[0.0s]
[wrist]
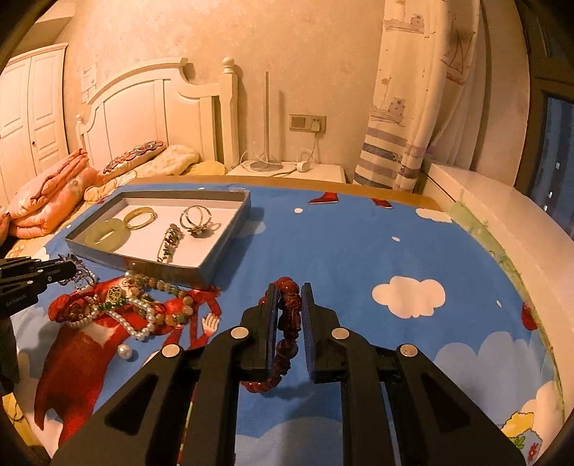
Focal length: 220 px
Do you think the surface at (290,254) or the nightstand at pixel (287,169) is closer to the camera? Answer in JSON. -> {"result": "surface at (290,254)"}
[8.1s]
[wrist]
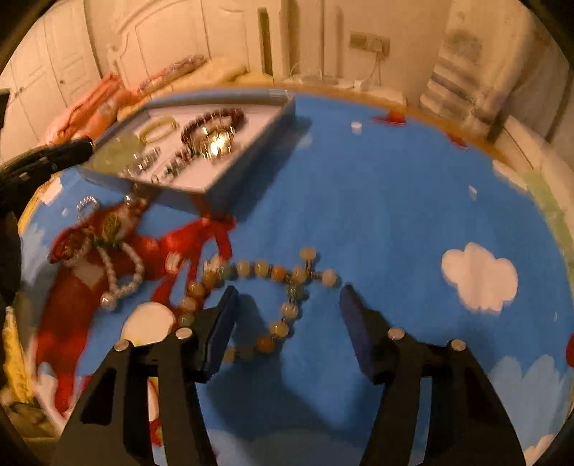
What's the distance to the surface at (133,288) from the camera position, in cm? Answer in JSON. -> {"result_cm": 12.7}
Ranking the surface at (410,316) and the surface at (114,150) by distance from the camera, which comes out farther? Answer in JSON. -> {"result": "surface at (114,150)"}
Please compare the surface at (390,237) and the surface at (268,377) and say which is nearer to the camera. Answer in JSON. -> {"result": "surface at (268,377)"}
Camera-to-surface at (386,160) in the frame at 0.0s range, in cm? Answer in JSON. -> {"result_cm": 67.4}
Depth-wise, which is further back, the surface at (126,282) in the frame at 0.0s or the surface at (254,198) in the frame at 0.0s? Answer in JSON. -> {"result": "surface at (254,198) in the frame at 0.0s"}
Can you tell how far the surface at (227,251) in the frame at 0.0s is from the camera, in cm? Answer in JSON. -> {"result_cm": 25.9}
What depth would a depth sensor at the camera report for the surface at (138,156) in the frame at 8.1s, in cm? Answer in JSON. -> {"result_cm": 22.4}
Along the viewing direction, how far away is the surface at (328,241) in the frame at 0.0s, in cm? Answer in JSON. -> {"result_cm": 27.9}
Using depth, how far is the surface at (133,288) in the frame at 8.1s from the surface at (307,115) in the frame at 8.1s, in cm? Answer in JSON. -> {"result_cm": 26.2}
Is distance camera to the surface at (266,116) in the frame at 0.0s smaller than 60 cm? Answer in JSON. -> {"result": false}
